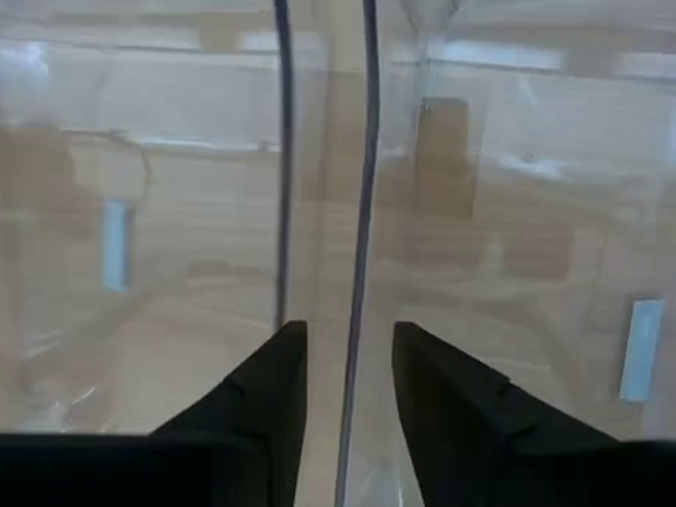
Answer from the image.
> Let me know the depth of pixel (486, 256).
17.9 centimetres
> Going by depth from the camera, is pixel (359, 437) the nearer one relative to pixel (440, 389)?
No
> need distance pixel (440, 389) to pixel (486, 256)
11.0 centimetres
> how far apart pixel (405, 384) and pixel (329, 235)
9.8 centimetres
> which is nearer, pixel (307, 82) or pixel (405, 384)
Pixel (405, 384)
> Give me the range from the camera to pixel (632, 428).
18.6 centimetres
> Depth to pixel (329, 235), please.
18.7 centimetres
